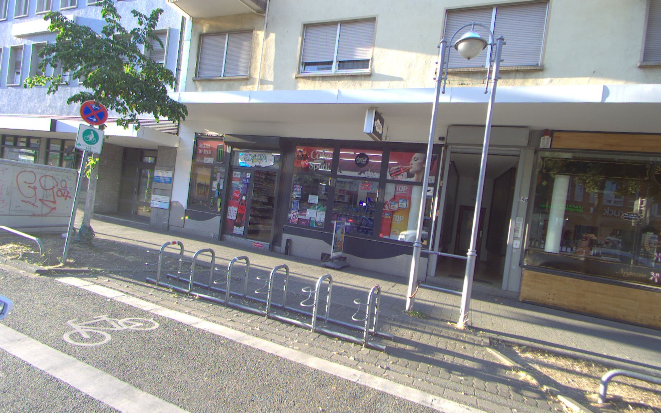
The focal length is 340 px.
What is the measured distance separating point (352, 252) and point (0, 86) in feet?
62.1

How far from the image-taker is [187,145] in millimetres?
11449

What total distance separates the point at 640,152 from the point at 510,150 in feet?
7.48

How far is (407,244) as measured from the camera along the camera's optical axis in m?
8.48

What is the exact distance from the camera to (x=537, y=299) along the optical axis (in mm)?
7273

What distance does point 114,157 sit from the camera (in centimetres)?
1363

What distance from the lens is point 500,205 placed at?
10972 millimetres

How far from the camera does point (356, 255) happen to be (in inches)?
354

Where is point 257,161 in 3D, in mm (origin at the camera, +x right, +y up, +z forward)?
(-2248, 1586, 10289)

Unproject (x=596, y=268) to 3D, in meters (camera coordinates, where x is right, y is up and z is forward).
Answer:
(5.36, -1.03, 6.89)

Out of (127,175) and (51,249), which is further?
(127,175)

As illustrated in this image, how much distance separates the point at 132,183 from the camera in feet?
47.3

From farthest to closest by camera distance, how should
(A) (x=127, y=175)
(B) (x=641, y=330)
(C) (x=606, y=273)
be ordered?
(A) (x=127, y=175), (C) (x=606, y=273), (B) (x=641, y=330)

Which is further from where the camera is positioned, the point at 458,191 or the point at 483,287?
the point at 458,191

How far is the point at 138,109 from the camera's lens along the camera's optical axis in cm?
733

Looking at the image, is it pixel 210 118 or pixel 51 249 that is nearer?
pixel 51 249

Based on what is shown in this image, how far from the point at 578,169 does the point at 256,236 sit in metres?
9.30

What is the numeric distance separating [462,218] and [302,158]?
726cm

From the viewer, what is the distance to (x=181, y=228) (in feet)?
37.6

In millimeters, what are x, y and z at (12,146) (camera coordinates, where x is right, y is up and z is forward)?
(-15260, 3195, 16242)

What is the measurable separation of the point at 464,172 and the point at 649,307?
6.38 metres

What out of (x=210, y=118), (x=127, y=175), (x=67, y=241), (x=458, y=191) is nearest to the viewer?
(x=67, y=241)

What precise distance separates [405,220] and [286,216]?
135 inches
